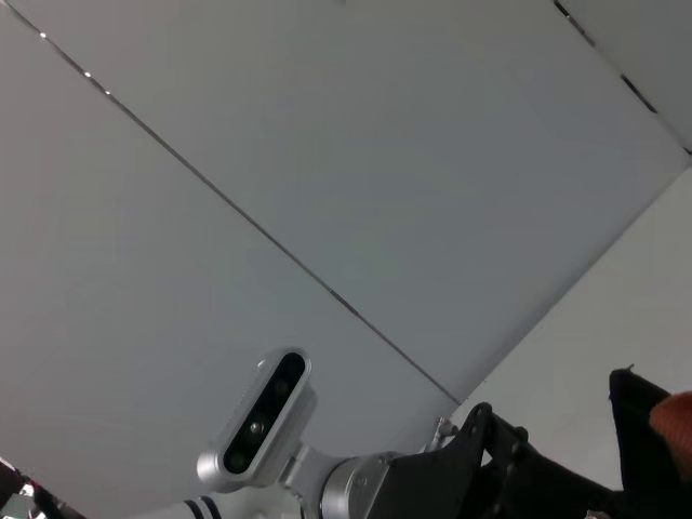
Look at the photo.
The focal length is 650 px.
<question>Tell me the distance from the viewpoint to pixel column 510, row 65. [cm] Digits only.</question>
<answer>74.0</answer>
<question>What's the camera's distance to pixel column 491, row 161 in cm? Digits only.</question>
<answer>75.7</answer>
<question>How far apart are pixel column 76, row 109 and pixel column 477, row 168 in real space, point to point in cm? Digits only.</question>
<answer>44.0</answer>
<question>Calculate the distance from pixel column 491, row 161 to pixel column 201, row 350. [cm] Digits only.</question>
<answer>39.7</answer>
<question>camera to pixel column 573, row 318 distance pls
[cm] Digits only.</question>
<answer>73.4</answer>
<question>how far away is pixel column 201, row 350 from the camera in this shot
[cm] Digits only.</question>
<answer>74.7</answer>
<question>How much distance lies between pixel column 390, row 385 and pixel column 510, row 65, point to point in cm? Digits only.</question>
<answer>39.5</answer>
<question>What is the depth value of pixel column 477, row 168 in cm? Digits only.</question>
<answer>75.6</answer>
